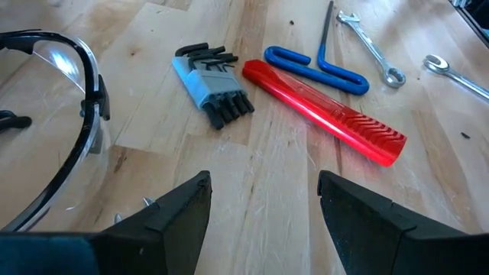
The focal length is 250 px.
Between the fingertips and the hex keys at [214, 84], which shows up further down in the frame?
the fingertips

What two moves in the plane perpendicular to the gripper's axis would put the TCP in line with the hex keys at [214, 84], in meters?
left by 0.034 m; up by 0.031 m

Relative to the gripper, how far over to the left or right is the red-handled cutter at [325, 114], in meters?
right by 0.050 m

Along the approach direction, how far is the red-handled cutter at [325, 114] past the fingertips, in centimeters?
8.9 cm

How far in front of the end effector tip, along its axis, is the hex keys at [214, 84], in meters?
0.092 m

